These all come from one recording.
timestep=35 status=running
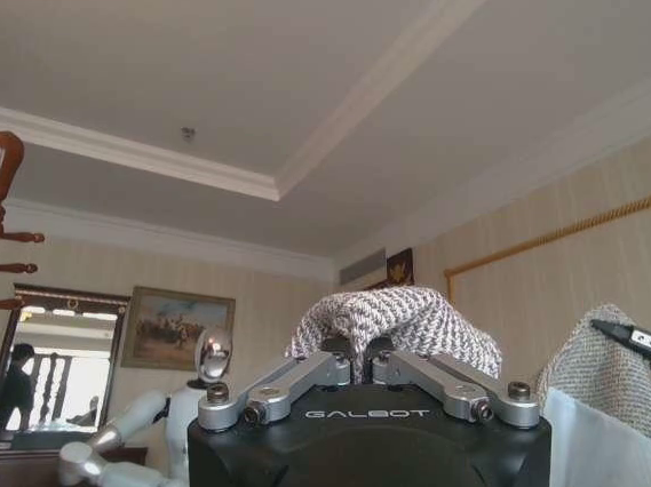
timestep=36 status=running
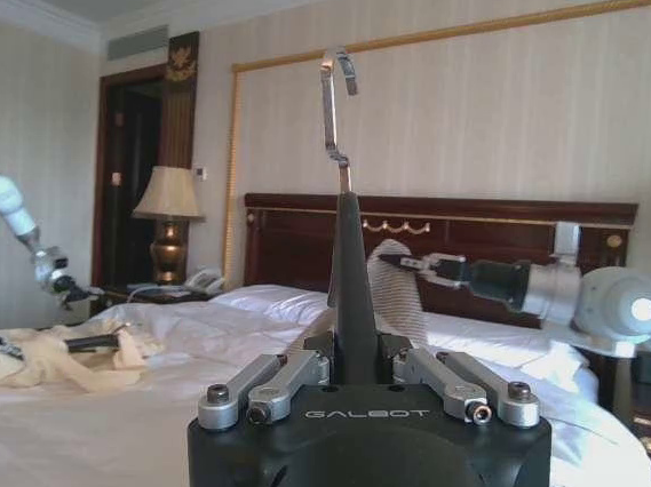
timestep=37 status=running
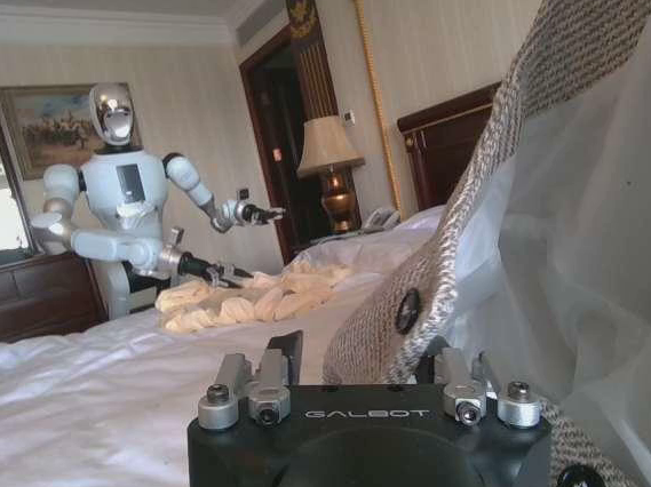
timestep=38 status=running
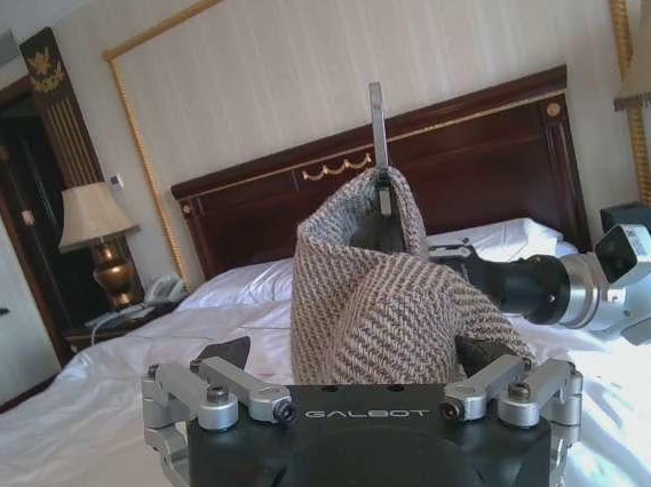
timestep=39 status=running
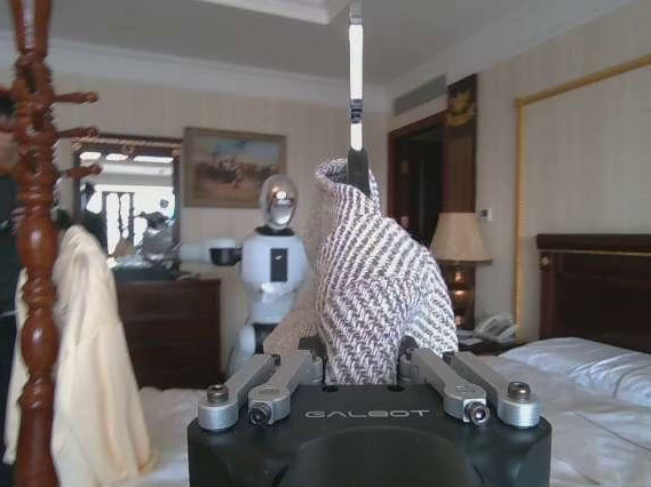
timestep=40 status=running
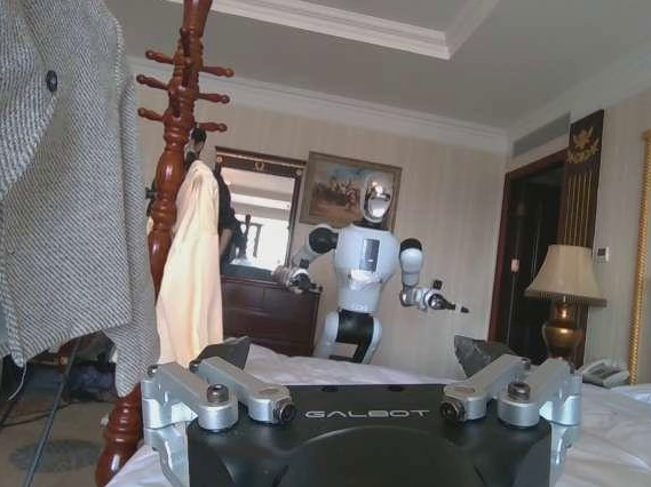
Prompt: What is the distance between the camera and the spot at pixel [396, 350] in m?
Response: 3.82 metres.

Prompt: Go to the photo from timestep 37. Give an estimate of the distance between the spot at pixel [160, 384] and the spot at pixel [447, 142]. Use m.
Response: 1.96 metres.

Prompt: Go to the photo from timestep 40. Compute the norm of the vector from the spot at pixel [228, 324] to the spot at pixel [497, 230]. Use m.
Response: 2.47 metres.

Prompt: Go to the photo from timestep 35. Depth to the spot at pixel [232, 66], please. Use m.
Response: 2.14 metres.

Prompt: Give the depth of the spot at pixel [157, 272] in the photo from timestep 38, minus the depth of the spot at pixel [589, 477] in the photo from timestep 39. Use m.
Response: 1.74 metres.

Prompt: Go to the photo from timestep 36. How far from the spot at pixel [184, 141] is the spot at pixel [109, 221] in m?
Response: 1.18 metres.

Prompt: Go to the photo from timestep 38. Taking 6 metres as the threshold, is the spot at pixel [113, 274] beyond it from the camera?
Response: No.

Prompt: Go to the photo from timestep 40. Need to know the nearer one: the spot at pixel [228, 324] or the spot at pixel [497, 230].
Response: The spot at pixel [228, 324].

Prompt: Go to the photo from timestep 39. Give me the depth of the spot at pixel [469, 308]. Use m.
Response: 2.85 metres.

